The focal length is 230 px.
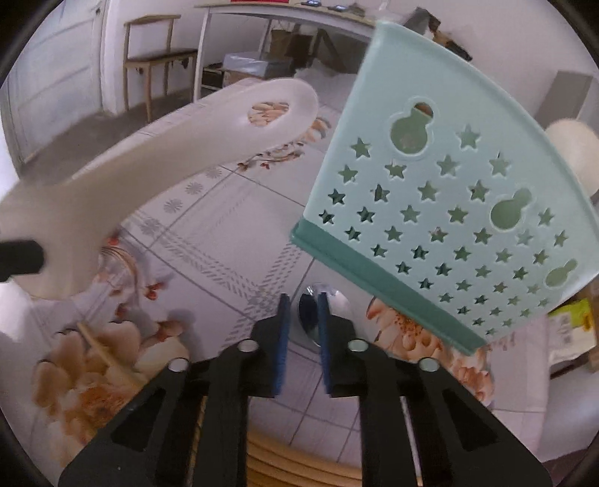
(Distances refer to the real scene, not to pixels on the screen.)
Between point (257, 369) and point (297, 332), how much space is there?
5.6cm

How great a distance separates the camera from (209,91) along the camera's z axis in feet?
4.463

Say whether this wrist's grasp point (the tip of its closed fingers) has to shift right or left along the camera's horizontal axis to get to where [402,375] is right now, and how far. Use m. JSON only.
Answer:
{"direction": "right", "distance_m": 0.033}

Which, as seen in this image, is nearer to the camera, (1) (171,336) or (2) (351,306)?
(1) (171,336)

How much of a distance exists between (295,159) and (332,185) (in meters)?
0.117

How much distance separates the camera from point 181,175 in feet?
0.546

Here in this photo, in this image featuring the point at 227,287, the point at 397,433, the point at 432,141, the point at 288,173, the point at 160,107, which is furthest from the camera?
the point at 160,107

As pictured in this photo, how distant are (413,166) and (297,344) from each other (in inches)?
4.18

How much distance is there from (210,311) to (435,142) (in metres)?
0.136

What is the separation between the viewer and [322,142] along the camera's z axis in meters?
0.254

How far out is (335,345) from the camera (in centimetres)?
8.1

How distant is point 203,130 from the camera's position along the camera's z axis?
0.698 ft

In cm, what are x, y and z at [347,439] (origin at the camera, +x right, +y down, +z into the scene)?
(2.2, 10.4, 8.9)

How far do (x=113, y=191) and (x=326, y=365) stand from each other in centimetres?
19.8

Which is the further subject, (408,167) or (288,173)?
(288,173)

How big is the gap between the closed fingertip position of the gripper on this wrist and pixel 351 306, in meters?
0.030

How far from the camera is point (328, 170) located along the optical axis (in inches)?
4.45

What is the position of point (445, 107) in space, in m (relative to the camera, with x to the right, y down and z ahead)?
(0.053, -0.053, 0.064)

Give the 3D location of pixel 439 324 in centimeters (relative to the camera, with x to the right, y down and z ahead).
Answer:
(9.4, 5.5, 13.7)

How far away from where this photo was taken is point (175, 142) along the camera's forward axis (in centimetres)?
19.0

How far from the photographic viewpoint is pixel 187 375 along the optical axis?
0.194 feet

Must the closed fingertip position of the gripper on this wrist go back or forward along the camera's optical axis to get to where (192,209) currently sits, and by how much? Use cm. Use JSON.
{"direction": "forward", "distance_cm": 2.1}

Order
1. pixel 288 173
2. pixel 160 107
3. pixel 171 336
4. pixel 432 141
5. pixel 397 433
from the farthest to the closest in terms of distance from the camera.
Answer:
pixel 160 107
pixel 288 173
pixel 171 336
pixel 432 141
pixel 397 433

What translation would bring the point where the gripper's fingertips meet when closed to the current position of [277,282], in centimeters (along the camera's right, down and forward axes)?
(-1.8, -1.5, 0.7)

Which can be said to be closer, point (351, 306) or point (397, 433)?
point (397, 433)

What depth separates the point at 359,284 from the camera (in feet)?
0.492
